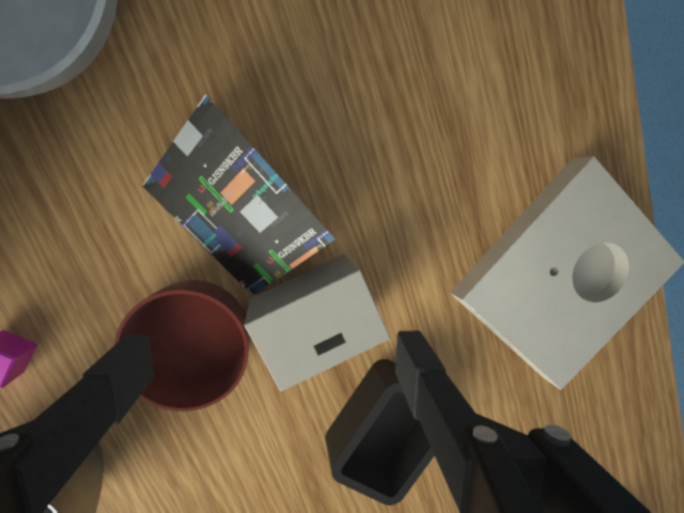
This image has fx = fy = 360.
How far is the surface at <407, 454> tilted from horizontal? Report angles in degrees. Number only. 90
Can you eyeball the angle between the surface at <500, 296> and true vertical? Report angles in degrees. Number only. 90
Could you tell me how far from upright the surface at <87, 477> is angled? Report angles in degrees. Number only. 10
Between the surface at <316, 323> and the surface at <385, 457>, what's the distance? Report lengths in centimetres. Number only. 14
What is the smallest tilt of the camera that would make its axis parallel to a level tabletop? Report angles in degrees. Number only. 75
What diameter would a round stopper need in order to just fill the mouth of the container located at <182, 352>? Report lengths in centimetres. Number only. 7
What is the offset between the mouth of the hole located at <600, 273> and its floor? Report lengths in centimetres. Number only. 1
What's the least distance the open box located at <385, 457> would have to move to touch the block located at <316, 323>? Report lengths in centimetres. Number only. 4
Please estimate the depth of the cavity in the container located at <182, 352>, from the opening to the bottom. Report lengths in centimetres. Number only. 3
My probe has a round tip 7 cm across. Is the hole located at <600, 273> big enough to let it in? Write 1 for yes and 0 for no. 0
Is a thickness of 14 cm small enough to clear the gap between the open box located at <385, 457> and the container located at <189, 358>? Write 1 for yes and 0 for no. 0
